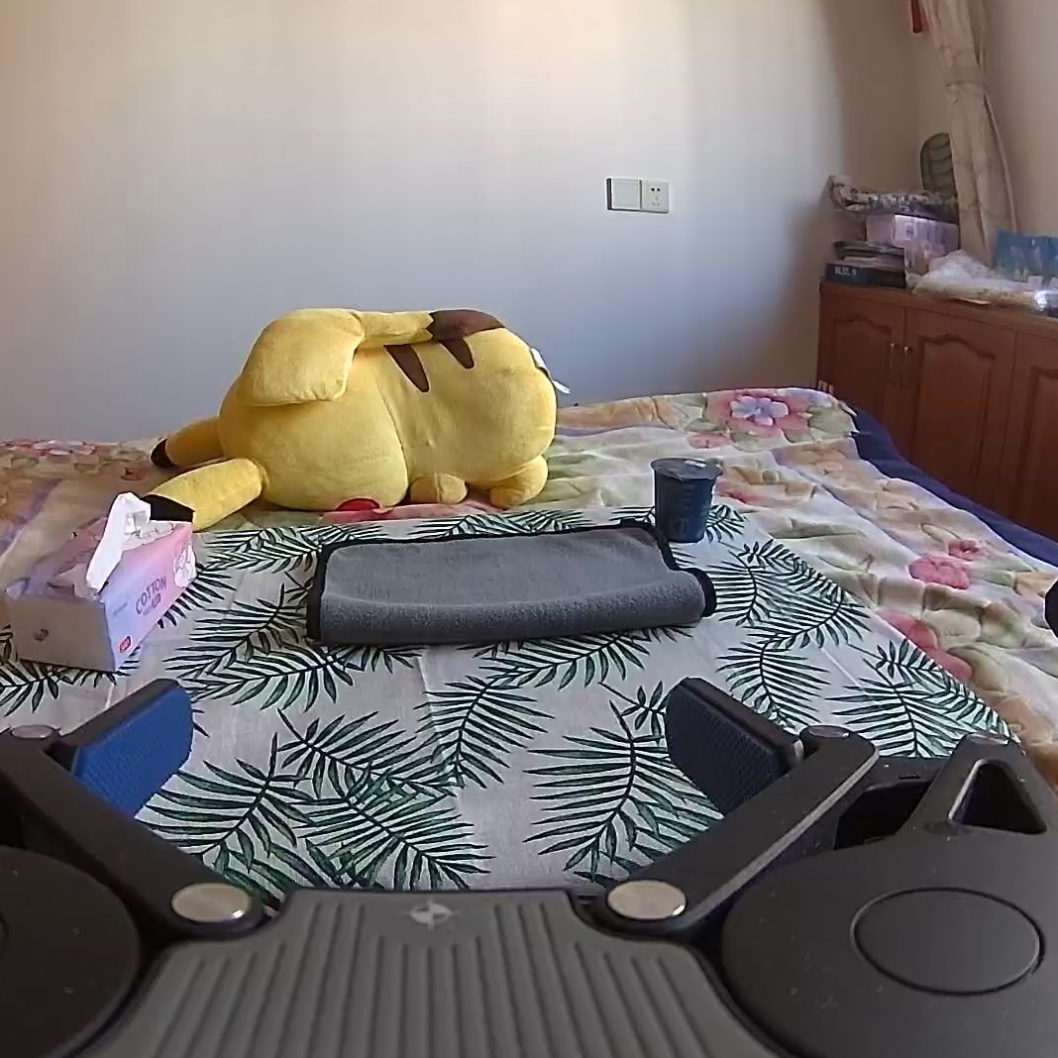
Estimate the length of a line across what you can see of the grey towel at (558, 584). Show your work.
Real span ≈ 28.1 cm
Opposite edges: (308, 602), (701, 574)
Span in pixels = √((701 − 308)² + (602 − 574)²) = 394 px
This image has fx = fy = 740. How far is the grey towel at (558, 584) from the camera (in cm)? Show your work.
Depth = focal length × real span ÷ span in pixels = 740 × 28.1 ÷ 394 = 52.8 cm
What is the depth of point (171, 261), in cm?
160.8
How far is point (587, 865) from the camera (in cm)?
28.8
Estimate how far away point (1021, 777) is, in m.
0.070
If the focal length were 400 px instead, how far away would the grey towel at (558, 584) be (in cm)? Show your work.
Depth = focal length × real span ÷ span in pixels = 400 × 28.1 ÷ 394 = 28.5 cm
